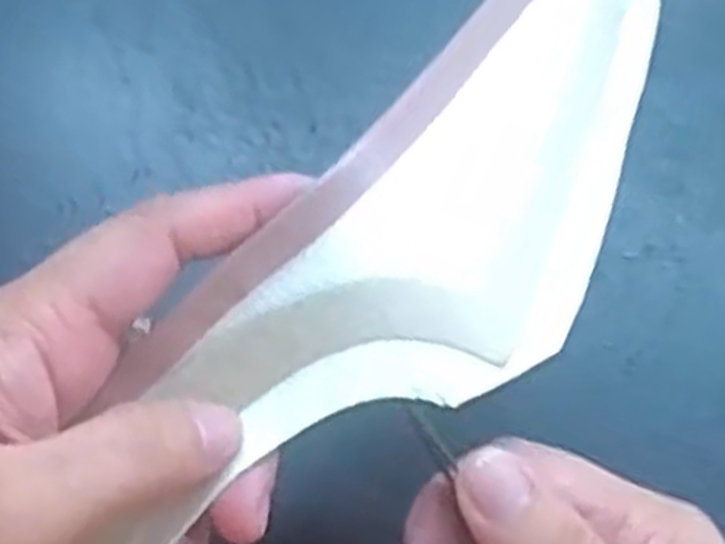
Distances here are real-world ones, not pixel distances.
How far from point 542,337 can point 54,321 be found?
0.371 feet

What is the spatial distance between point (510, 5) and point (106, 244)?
132mm

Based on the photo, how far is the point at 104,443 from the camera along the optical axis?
0.20 metres

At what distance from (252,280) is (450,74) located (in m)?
0.07

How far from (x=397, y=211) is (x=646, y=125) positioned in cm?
12.7

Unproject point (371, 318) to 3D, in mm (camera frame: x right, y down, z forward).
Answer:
(2, 10, 239)

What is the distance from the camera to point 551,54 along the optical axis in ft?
0.99

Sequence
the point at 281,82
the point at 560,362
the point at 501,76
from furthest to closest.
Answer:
the point at 281,82 > the point at 560,362 > the point at 501,76

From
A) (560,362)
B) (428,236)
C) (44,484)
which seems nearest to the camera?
(44,484)

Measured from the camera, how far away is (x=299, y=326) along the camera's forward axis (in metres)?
0.24

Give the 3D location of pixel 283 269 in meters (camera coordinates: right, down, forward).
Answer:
(-0.017, -0.001, 0.233)

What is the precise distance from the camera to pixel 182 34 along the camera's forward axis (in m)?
0.35

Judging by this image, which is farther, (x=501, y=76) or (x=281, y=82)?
(x=281, y=82)

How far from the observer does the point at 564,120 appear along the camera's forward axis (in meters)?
0.30

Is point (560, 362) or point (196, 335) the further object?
point (560, 362)

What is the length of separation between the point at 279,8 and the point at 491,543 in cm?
19.8

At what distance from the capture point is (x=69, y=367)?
0.714 feet

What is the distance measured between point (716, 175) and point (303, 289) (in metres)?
0.16

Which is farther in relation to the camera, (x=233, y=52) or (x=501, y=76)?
(x=233, y=52)

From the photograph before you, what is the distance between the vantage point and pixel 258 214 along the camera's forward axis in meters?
0.23

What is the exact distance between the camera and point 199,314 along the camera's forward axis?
0.760 ft

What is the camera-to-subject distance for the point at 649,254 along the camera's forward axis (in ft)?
1.09

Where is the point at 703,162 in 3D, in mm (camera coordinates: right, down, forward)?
(102, -32, 342)
